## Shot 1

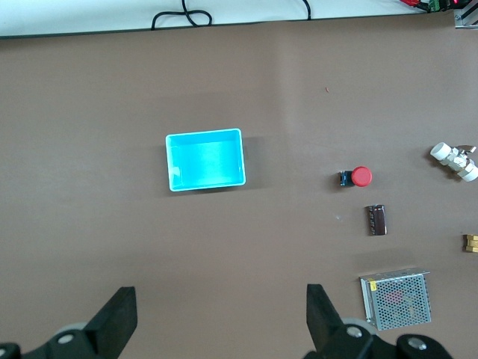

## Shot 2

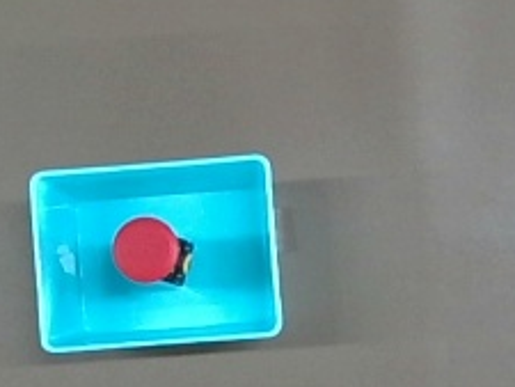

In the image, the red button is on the left.
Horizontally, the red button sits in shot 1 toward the right.
